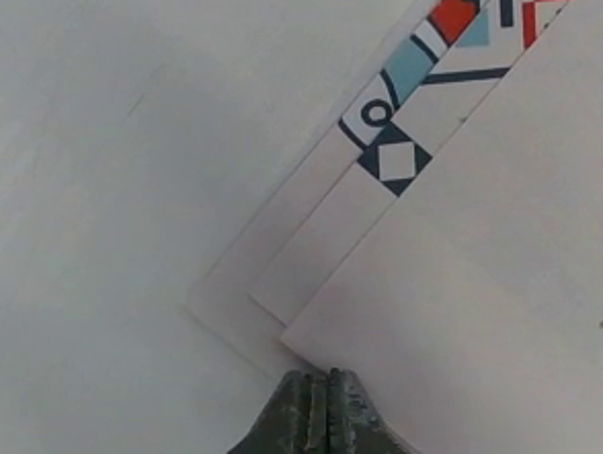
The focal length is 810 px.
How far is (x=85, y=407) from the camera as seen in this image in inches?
5.83

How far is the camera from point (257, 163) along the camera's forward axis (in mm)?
148

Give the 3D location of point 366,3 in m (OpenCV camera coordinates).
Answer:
(0.012, -0.040, 0.148)

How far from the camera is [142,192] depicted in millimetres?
147

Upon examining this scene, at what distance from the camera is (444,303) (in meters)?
0.150

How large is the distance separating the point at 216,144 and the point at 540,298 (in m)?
0.067

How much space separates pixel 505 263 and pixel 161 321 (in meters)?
0.065

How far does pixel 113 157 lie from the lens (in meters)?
0.147

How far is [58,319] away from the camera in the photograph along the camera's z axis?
147 millimetres

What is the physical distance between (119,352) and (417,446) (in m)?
0.059

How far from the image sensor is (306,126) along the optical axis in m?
0.148

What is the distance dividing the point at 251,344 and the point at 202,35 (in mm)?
56

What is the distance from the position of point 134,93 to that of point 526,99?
71mm

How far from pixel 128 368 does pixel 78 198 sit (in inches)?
1.27

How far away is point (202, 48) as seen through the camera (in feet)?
0.482

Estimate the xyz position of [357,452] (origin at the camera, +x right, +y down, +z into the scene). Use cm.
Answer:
(0.7, 2.8, 9.9)

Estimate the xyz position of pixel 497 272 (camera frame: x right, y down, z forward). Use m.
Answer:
(0.037, 0.009, 0.151)

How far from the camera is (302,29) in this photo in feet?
0.485
